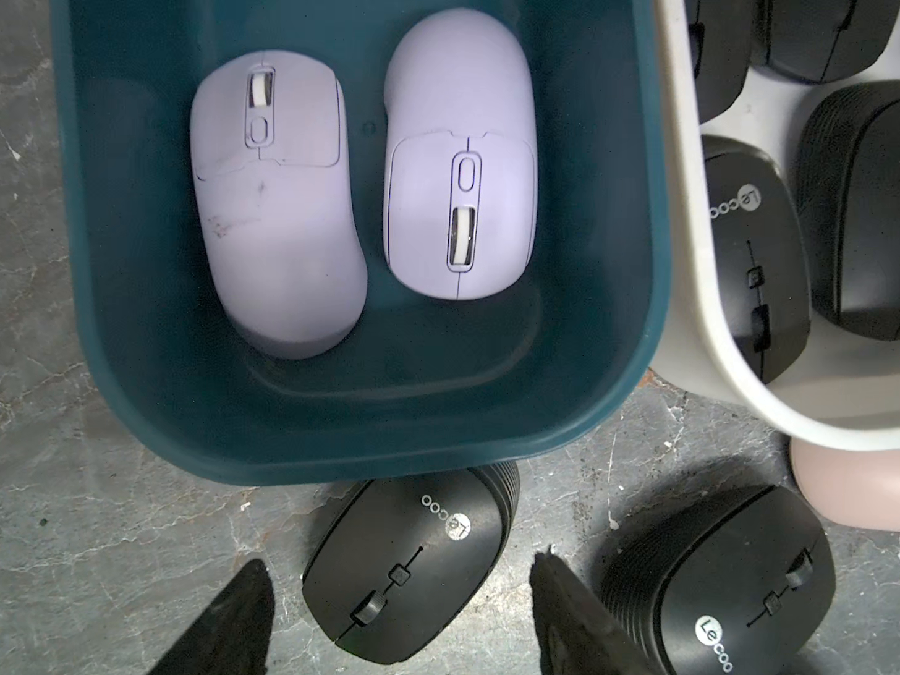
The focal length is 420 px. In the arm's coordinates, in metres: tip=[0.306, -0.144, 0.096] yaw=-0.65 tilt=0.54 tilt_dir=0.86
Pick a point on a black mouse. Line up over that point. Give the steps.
Black mouse: pixel (410, 549)
Where the gripper would land: (398, 515)
Error right in the picture: about 0.004 m
Error up in the picture: about -0.012 m
Picture right, in the arm's axes = (cos(yaw), sin(yaw)) = (cos(-0.65), sin(-0.65)) = (0.796, -0.605)
Picture up, in the arm's axes = (-sin(yaw), cos(yaw)) = (0.605, 0.796)
Move = error right * picture right + error up * picture up = 0.004 * (0.796, -0.605) + (-0.012) * (0.605, 0.796) = (-0.004, -0.012) m
Target = tip + move = (0.306, -0.144) + (-0.004, -0.012) = (0.302, -0.156) m
Length of the move = sqrt((-0.004)^2 + (-0.012)^2) = 0.013 m
Lined up already (within 0.02 m)? 0.013 < 0.02, so yes
